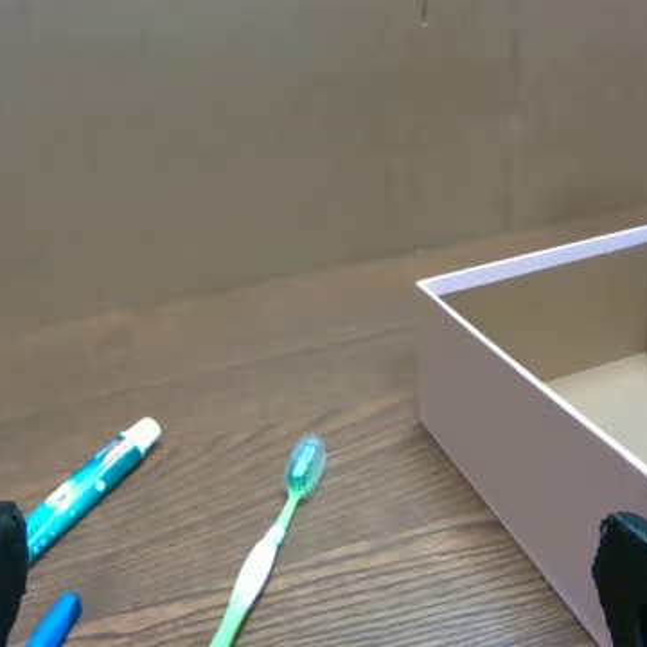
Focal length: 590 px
How distant is the green toothbrush located at 306,464 from the gripper fingertips?
roughly 251 millimetres
